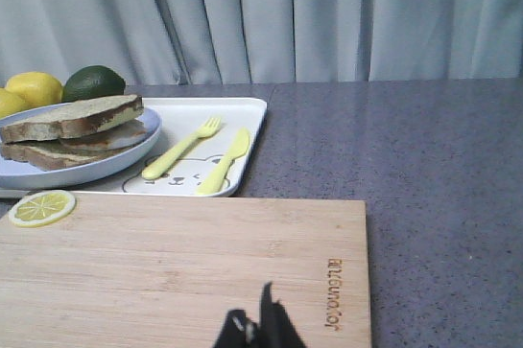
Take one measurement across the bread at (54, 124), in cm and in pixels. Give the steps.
Real size ≈ 16.4 cm
Edge pixels: (1, 138), (142, 103)
Size in pixels = √((142 − 1)² + (138 − 103)²) = 145 px
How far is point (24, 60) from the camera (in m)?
0.809
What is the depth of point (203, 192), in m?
0.465
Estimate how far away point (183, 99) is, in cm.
67.1
